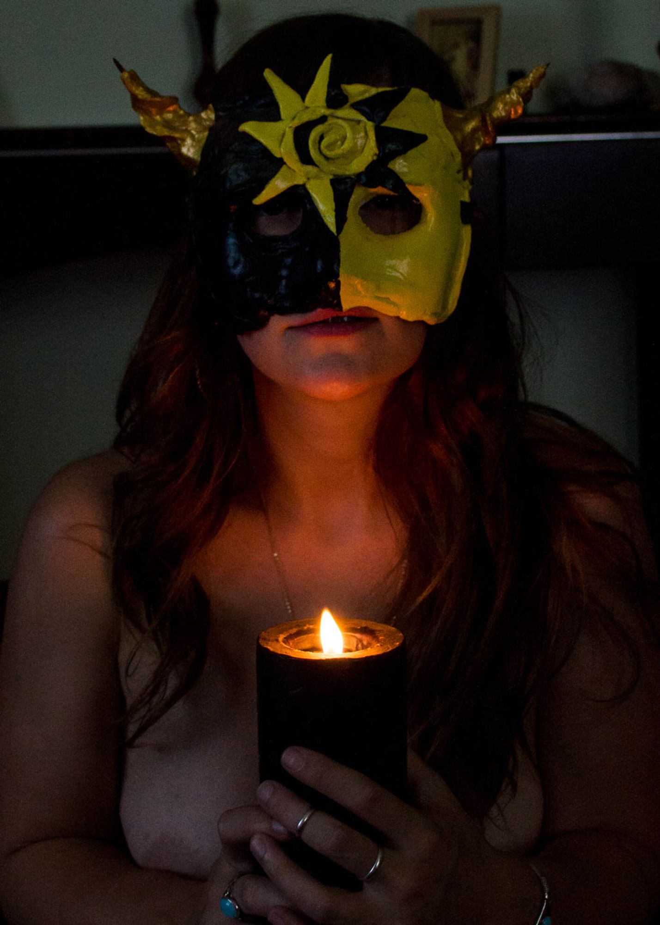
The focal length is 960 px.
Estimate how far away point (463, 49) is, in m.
1.926
